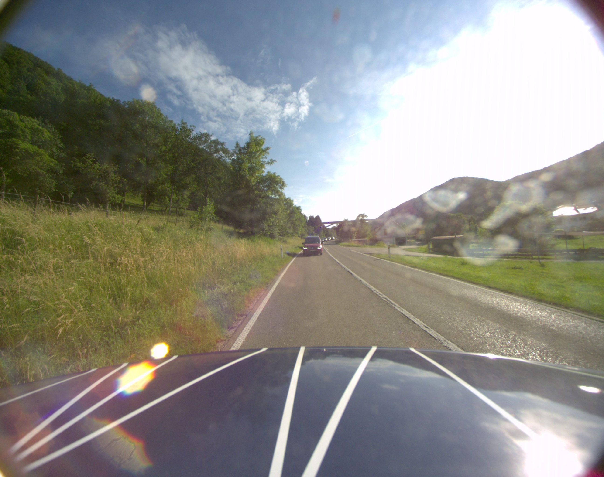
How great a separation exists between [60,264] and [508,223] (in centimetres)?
5364

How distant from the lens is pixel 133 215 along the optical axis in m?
31.2

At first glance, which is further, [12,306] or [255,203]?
[255,203]

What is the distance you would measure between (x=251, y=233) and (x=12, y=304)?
24.8m

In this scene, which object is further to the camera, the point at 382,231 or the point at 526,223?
the point at 382,231

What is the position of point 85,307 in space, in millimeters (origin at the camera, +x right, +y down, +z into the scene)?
(-4105, 1259, 3999)

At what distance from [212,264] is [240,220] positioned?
14348 mm

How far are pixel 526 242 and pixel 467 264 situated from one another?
36532 mm

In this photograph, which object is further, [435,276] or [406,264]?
[406,264]

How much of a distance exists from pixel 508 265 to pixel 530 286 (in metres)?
7.90

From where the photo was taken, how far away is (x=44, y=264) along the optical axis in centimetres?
466

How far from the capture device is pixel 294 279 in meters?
8.81

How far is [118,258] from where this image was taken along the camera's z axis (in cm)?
626

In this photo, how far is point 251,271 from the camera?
9.38 m

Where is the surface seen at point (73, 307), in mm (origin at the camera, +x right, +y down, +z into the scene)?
(-3744, 1074, 3450)

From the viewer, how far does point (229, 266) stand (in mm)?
9588

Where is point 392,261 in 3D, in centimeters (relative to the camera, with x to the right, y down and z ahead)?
(555, 130, 1324)

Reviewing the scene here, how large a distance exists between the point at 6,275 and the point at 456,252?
1155 inches

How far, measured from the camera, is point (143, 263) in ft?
21.5

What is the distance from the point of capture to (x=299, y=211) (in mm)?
60064

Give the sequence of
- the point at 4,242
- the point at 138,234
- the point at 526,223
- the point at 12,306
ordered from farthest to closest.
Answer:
the point at 526,223, the point at 138,234, the point at 4,242, the point at 12,306

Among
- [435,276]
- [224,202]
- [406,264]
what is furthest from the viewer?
[224,202]

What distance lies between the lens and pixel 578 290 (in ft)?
24.3
